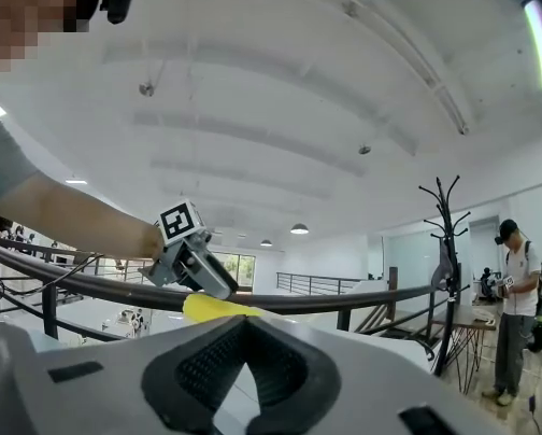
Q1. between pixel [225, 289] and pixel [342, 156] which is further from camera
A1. Pixel [342, 156].

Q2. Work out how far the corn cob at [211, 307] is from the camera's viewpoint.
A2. Approximately 26 cm.

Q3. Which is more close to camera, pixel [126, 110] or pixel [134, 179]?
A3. Pixel [126, 110].

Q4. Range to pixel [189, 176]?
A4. Approximately 430 cm.

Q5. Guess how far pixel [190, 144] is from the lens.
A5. Approximately 323 cm.

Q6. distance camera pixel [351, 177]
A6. Approximately 424 cm.

